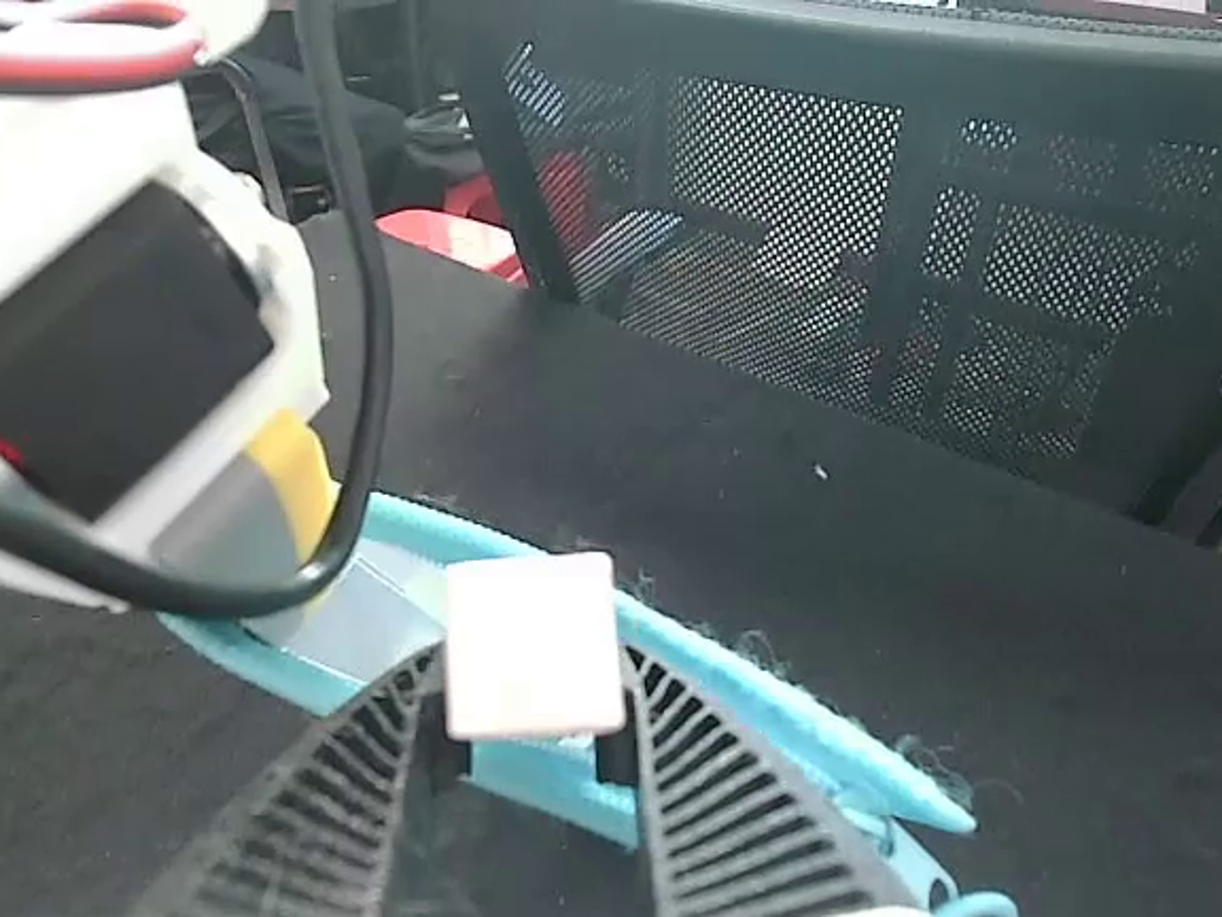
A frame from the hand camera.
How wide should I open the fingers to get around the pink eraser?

0.021 m.

